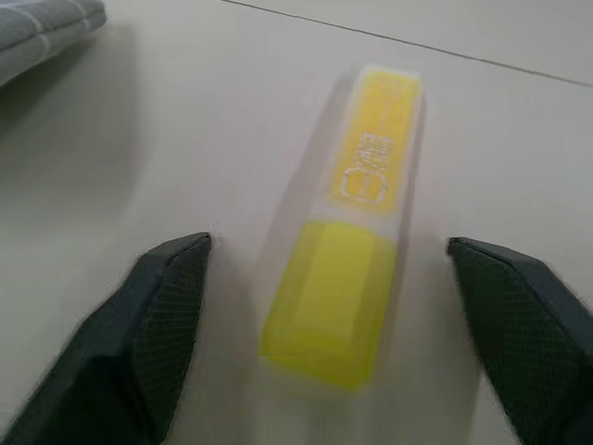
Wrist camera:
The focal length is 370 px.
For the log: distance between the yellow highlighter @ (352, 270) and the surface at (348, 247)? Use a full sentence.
The real-world distance between the yellow highlighter @ (352, 270) and the surface at (348, 247) is approximately 0.6 cm.
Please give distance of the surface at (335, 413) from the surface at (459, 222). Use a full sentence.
The actual distance between the surface at (335, 413) and the surface at (459, 222) is close to 6.5 cm.
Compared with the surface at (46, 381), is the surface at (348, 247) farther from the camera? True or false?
true
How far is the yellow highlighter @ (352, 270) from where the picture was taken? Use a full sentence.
From the look of it, the yellow highlighter @ (352, 270) is 8.5 cm from the camera.
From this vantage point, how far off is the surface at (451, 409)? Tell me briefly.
The surface at (451, 409) sits 8.2 cm from the camera.
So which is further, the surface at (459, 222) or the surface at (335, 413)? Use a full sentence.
When the surface at (459, 222) and the surface at (335, 413) are compared by camera distance, the farther is the surface at (459, 222).
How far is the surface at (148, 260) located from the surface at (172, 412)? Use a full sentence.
Measured point to point, the surface at (148, 260) and the surface at (172, 412) are 2.9 cm apart.
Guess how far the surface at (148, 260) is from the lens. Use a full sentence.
The camera sees the surface at (148, 260) at a depth of 7.3 cm.
